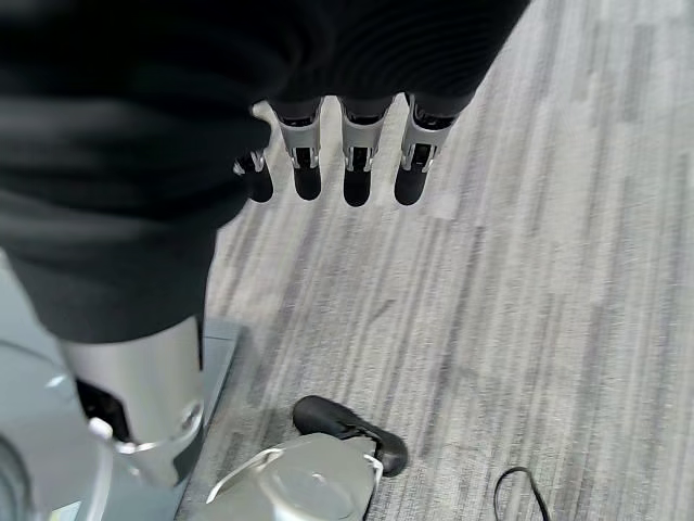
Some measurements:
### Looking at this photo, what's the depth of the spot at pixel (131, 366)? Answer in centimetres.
Somewhere near 5.6 cm.

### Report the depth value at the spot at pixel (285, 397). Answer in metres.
Depth: 0.524 m.

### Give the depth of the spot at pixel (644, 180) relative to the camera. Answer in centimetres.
Roughly 52.5 cm.

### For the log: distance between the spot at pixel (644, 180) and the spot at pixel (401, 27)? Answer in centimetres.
Estimated: 67.0 cm.

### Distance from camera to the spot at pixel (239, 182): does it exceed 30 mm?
Yes.

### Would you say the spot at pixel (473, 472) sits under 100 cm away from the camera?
Yes.

